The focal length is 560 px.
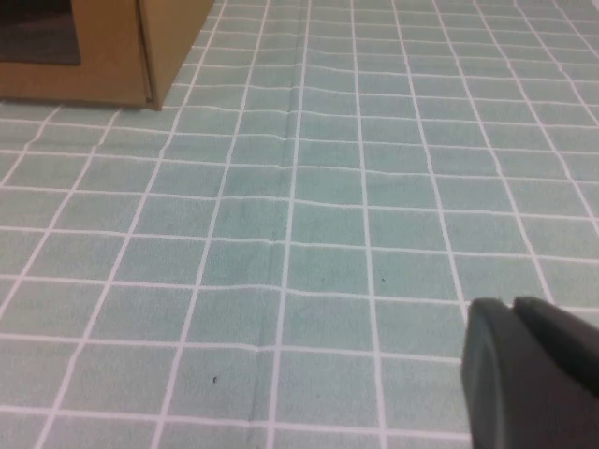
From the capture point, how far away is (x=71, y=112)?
445 mm

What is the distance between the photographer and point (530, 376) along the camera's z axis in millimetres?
82

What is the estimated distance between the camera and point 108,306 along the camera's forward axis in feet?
0.965

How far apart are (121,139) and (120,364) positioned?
20.4 cm

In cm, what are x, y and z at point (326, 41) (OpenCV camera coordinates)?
(3.4, -19.0, 56.7)

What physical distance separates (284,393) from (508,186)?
0.223 m

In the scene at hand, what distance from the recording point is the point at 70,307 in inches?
11.55

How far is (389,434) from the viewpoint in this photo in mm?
243

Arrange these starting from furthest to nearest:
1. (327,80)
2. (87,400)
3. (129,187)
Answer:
(327,80) → (129,187) → (87,400)

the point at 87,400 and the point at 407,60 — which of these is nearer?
the point at 87,400

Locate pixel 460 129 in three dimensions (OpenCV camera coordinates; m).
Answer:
(0.131, -0.079, 0.442)

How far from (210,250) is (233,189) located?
0.061 m

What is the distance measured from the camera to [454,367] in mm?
271

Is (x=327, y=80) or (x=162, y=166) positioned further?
(x=327, y=80)

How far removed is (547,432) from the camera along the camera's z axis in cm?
6.7

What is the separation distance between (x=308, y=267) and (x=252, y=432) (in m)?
0.104

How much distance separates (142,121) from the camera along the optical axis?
439 mm
